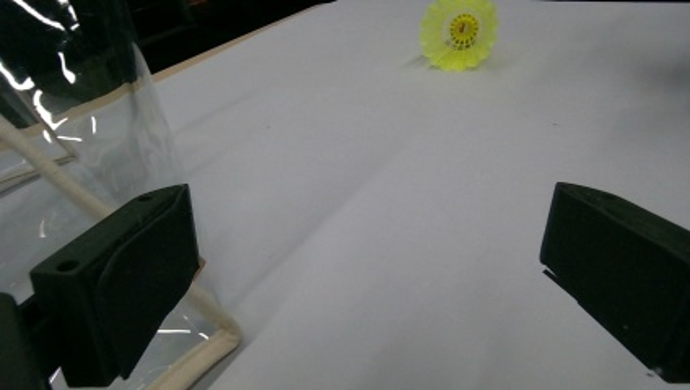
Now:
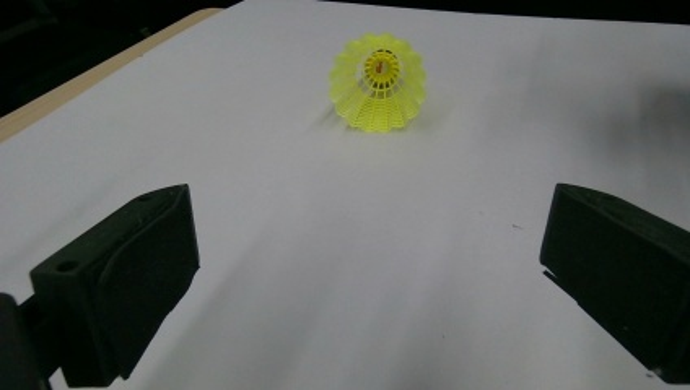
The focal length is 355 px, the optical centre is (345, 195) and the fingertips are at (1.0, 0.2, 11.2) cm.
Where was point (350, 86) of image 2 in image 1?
[437, 37]
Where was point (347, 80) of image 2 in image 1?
[435, 32]
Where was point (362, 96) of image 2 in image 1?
[445, 48]
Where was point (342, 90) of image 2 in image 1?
[430, 38]
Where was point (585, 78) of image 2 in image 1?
[652, 42]
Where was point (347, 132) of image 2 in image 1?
[429, 70]
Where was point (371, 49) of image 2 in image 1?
[457, 12]
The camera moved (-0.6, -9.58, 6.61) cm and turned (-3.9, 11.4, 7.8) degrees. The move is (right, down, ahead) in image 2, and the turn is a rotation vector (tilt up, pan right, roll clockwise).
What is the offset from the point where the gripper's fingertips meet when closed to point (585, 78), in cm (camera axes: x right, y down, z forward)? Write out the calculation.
Same point in image 1: (652, 42)
Lens distortion: small
Without the rotation = (652, 42) rotated by (3.9, -11.4, -7.8) degrees = (532, 2)
Parallax in y = 2 - 78 = -76 px
Pixels from centre = 2 - 195 = -193 px
Depth = (focal length * move down - pixels from centre * move ahead) / parallax = (355 * (-9.58) - (-193) * 6.61) / (-76) = (-3400.9 - (-1275.73)) / (-76) = -2125.17 / (-76) = 28.0 cm
Right of the camera ≈ 19.2 cm
Down from the camera ≈ -9.3 cm
Offset = (right, down, depth) - fingertips = (19.2, -9.3, 28.0) - (1.0, 0.2, 11.2) = (18.2, -9.5, 16.8) cm
Between the fingers? no
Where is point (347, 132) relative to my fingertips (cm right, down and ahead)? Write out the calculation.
Same point in image 1: (429, 70)
Lens distortion: small
Without the rotation = (429, 70) rotated by (3.9, -11.4, -7.8) degrees = (339, 40)
Parallax in y = 40 - 132 = -92 px
Pixels from centre = 40 - 195 = -155 px
Depth = (focal length * move down - pixels from centre * move ahead) / parallax = (355 * (-9.58) - (-155) * 6.61) / (-92) = (-3400.9 - (-1024.55)) / (-92) = -2376.35 / (-92) = 25.8 cm
Right of the camera = (x - centre x) * depth / focal length = (347 - 345) * 25.8 / 355 = 0.1 cm
Down from the camera = (y - centre y) * depth / focal length = (132 - 195) * 25.8 / 355 = -4.6 cm
Offset = (right, down, depth) - fingertips = (0.1, -4.6, 25.8) - (1.0, 0.2, 11.2) = (-0.9, -4.8, 14.6) cm
Between the fingers? no
